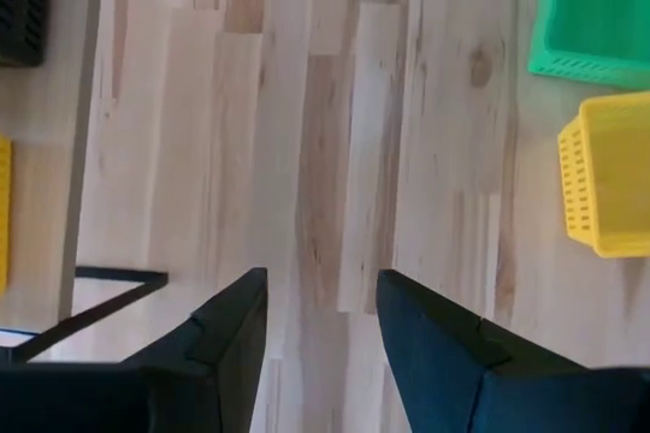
Prompt: To drag the yellow basket near (619, 137) toward the middle of the image, which side of it do you hold, left or right?
Response: left

Prompt: If each half of the frame held a separate inventory, which half's inventory, right or left, would be missing the green basket near (602, 40)?
Response: left

Prompt: Which side of the frame should the arm head for if it wants to avoid the yellow basket near (619, 137): right or left?
Response: left

